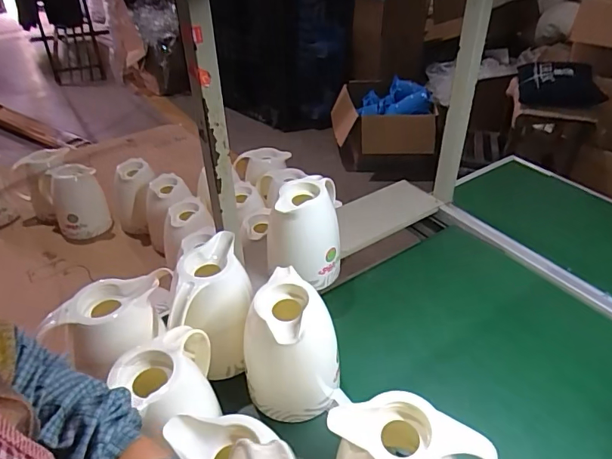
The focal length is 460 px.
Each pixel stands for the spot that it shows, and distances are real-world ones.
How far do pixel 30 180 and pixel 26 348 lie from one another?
3.932 ft

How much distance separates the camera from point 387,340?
2.715ft

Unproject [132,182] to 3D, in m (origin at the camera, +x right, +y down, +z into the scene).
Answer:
(-0.496, -0.135, 1.323)

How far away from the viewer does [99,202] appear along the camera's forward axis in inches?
54.88

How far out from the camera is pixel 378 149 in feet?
8.889

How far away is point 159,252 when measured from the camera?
4.388 feet

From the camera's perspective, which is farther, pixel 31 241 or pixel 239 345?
pixel 31 241

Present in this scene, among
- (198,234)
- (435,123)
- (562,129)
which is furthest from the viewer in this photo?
(435,123)

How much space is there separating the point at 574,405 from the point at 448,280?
29.7 centimetres

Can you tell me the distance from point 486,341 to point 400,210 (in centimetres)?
39.3

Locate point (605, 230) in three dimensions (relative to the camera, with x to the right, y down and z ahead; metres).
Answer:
(0.680, 0.003, 1.051)

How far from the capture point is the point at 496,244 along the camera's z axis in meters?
1.041

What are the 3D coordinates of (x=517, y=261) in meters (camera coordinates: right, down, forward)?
(0.449, 0.068, 0.984)

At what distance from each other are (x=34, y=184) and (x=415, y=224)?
3.760 feet

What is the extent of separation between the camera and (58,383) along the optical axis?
1.365 feet

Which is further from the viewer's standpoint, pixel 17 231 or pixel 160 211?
pixel 17 231

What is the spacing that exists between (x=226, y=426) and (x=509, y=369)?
0.502 meters

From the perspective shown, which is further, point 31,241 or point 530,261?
point 31,241

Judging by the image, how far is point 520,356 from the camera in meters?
0.788

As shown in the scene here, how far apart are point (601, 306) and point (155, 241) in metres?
1.084

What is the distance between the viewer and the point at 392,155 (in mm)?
2683

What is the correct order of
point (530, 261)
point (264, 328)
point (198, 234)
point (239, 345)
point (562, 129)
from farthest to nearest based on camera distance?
1. point (562, 129)
2. point (198, 234)
3. point (530, 261)
4. point (239, 345)
5. point (264, 328)

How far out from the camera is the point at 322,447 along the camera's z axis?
2.314 feet
